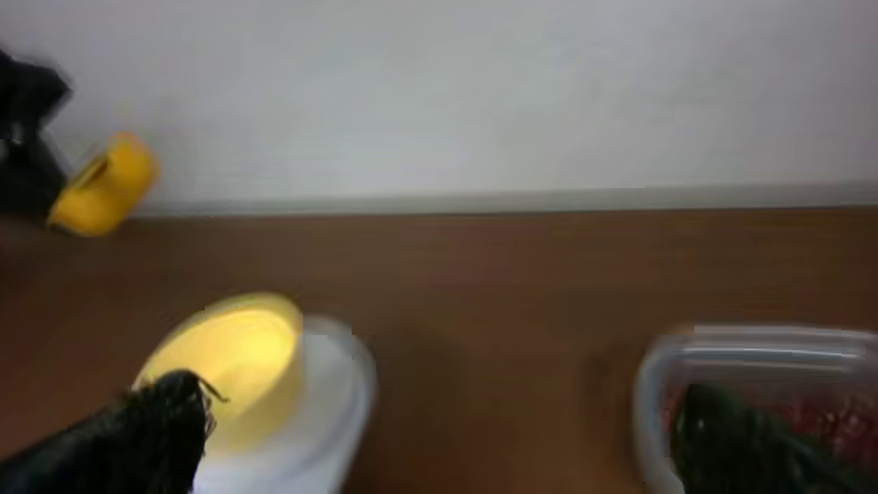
### if the hand moves 20 centimeters straight ahead, does it still fall short of the yellow scoop near (233, 343)
Answer yes or no.
Yes.

### is the gripper right of the yellow scoop near (233, 343)
Answer yes or no.
Yes.

### does the gripper need to shift right to line up with the container near (777, 363)
Answer yes or no.
Yes.

### 40 centimeters forward along the gripper axis — would that still leave it short of the container near (777, 363)? Answer yes or no.
No.

